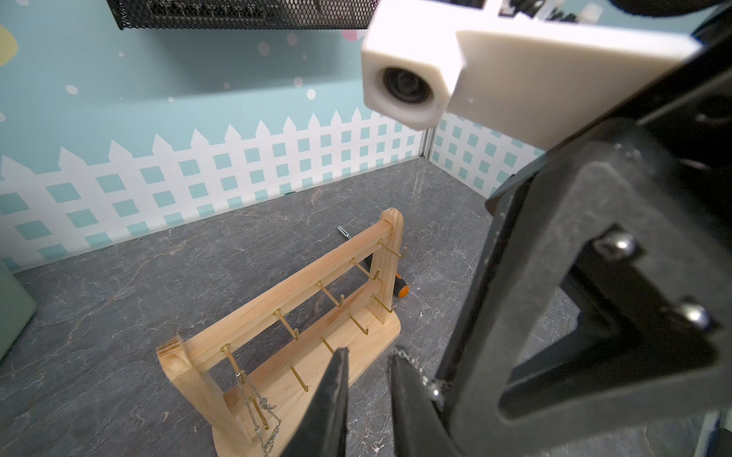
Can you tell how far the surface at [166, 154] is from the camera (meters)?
0.476 meters
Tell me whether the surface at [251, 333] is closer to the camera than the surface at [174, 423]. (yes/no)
Yes
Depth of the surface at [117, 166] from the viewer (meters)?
0.443 meters
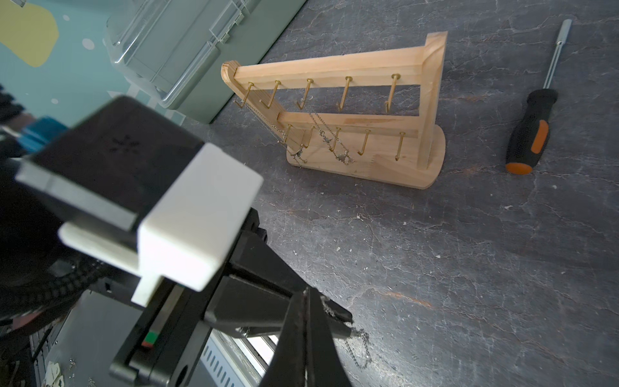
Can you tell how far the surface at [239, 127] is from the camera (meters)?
0.510 meters
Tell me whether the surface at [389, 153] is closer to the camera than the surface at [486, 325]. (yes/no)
No
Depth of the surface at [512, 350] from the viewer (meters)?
0.225 meters
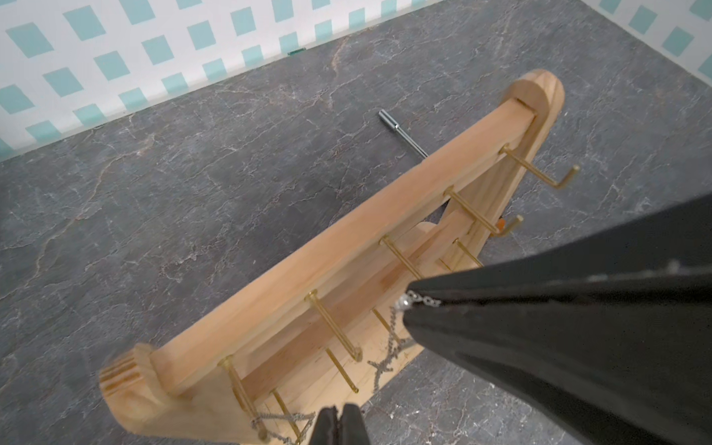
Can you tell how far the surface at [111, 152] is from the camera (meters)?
0.401 meters
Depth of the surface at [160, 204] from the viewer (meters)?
0.365 meters
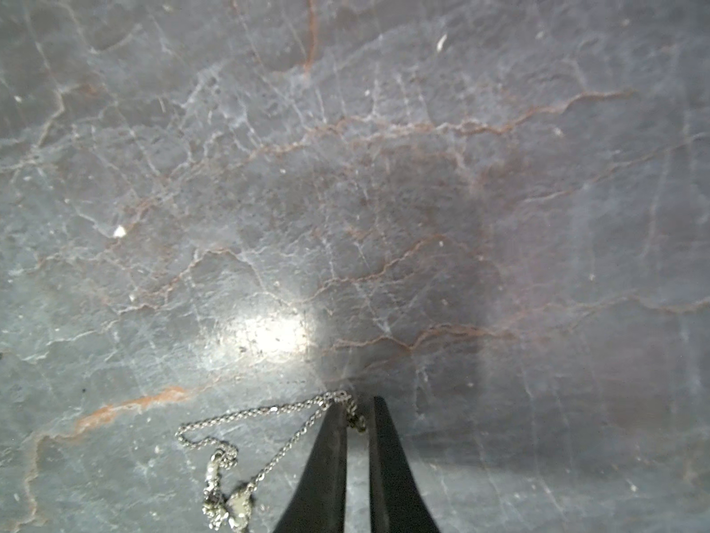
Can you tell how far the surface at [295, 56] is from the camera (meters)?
0.078 meters
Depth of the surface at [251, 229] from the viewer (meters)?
0.091 meters
